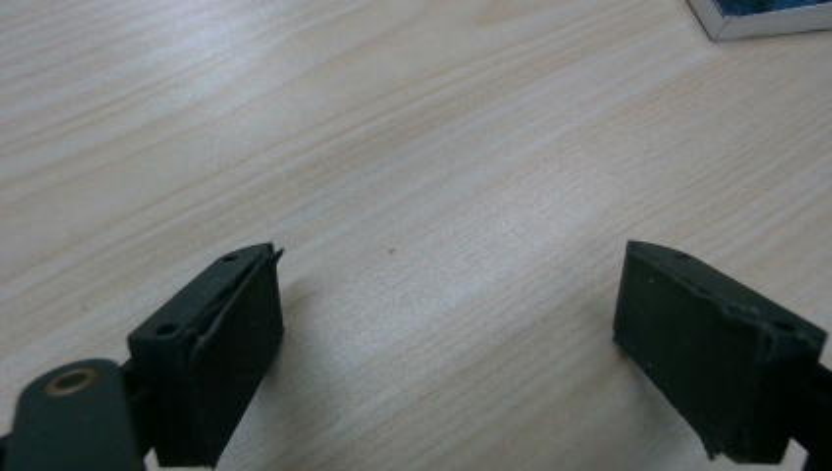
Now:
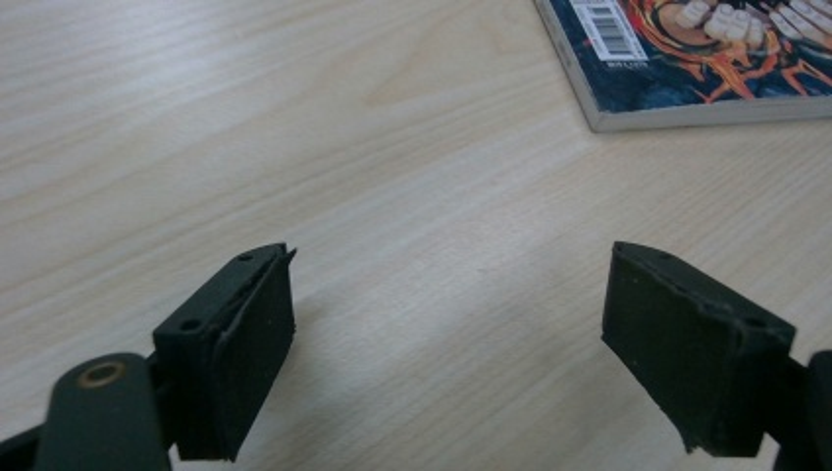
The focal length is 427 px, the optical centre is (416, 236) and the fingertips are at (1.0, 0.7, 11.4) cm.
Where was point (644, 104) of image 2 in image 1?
[774, 6]
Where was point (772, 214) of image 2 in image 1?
out of view
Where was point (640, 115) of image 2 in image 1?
[770, 17]
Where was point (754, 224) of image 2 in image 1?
out of view
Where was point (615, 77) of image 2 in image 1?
out of view
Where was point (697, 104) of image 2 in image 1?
out of view
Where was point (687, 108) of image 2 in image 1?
[824, 7]
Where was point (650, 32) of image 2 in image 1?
out of view
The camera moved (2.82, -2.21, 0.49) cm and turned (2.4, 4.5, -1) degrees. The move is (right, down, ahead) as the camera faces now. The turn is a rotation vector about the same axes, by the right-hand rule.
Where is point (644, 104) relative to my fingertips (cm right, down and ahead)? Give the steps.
Match in image 1: (774, 6)
Lens distortion: small
With the camera's turn undone = (774, 6) rotated by (-2.4, -4.5, 1) degrees = (717, 47)
Shift in x = 717 − 644 = 73 px
Pixels from centre = 717 − 416 = 301 px
Depth = (focal length × move right − pixels from centre × move ahead) / shift = (427 × 2.82 − 301 × 0.49) / 73 = (1204.14 − 147.49) / 73 = 1056.65 / 73 = 14.5 cm
Right of the camera = (x − centre x) × depth / focal length = (644 − 416) × 14.5 / 427 = 7.7 cm
Down from the camera = (y − centre y) × depth / focal length = (104 − 236) × 14.5 / 427 = -4.5 cm
Offset = (right, down, depth) − fingertips = (7.7, -4.5, 14.5) − (1.0, 0.7, 11.4) = (6.7, -5.2, 3.1) cm
Would closing now pinch that exact spot? no
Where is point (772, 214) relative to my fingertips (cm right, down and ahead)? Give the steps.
Match in image 1: out of view, so can't triangulate
Estimated depth ≈ 14.0 cm
Right of the camera = (x − centre x) × depth / focal length = (772 − 416) × 14.0 / 427 = 11.7 cm
Down from the camera = (y − centre y) × depth / focal length = (214 − 236) × 14.0 / 427 = -0.7 cm
Offset = (right, down, depth) − fingertips = (11.7, -0.7, 14.0) − (1.0, 0.7, 11.4) = (10.7, -1.4, 2.6) cm
Would closing now pinch that exact spot? no
